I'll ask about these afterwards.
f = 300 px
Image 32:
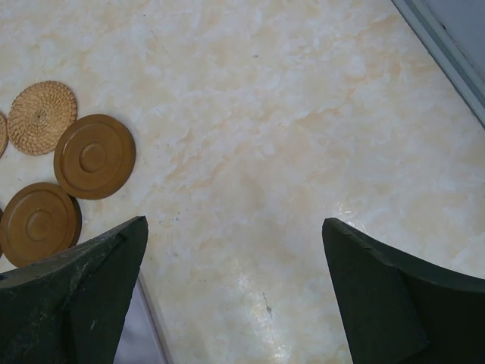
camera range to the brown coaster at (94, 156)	371 millimetres
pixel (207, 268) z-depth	327 millimetres
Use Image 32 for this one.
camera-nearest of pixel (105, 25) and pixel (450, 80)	pixel (450, 80)
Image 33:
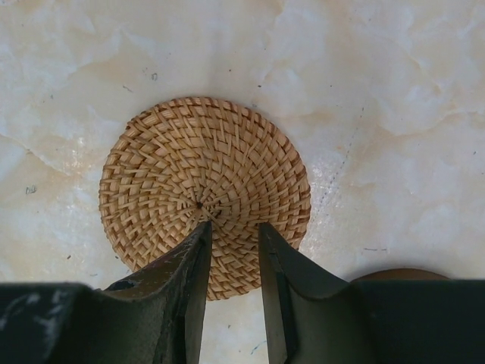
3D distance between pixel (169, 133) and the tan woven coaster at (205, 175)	26 millimetres
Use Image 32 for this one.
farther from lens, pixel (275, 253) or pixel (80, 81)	pixel (80, 81)
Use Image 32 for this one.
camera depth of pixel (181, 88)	374 millimetres
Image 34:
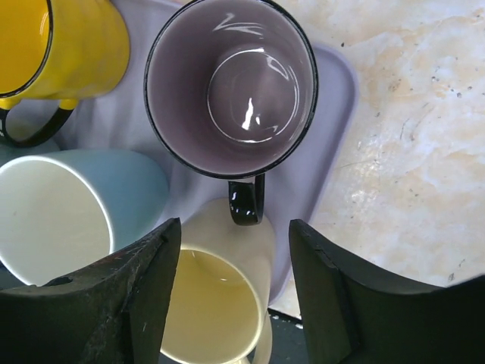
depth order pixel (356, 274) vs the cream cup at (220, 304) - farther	the cream cup at (220, 304)
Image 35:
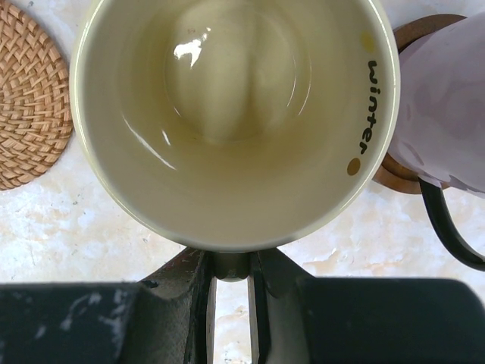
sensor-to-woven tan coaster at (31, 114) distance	161 millimetres
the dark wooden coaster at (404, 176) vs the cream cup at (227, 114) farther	the dark wooden coaster
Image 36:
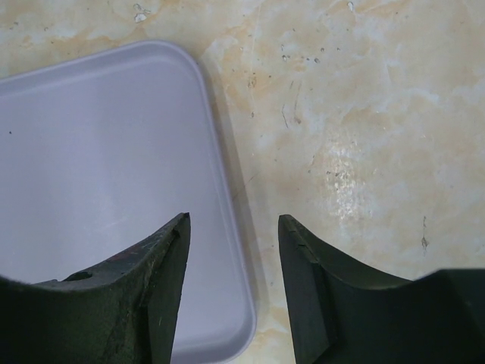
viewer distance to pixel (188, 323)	211 millimetres
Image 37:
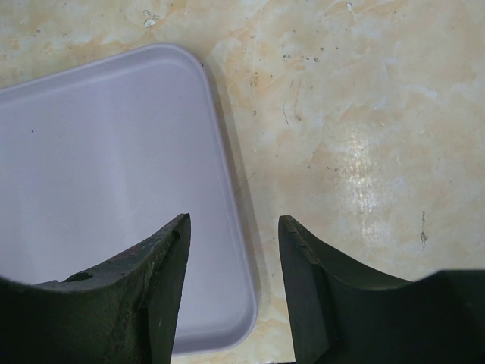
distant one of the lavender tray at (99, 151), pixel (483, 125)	the lavender tray at (99, 151)
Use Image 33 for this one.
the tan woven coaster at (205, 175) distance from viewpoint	145 millimetres
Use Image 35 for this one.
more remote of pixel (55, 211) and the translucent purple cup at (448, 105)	pixel (55, 211)
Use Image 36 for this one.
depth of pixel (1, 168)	213 millimetres
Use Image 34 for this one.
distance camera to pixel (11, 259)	174 millimetres
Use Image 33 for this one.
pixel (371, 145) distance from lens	147 millimetres
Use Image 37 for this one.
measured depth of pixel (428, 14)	188 millimetres
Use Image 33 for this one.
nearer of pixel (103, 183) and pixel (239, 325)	pixel (103, 183)
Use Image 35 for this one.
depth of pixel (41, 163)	169 millimetres
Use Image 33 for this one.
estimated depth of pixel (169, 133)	141 millimetres
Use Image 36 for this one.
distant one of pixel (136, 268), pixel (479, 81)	pixel (479, 81)
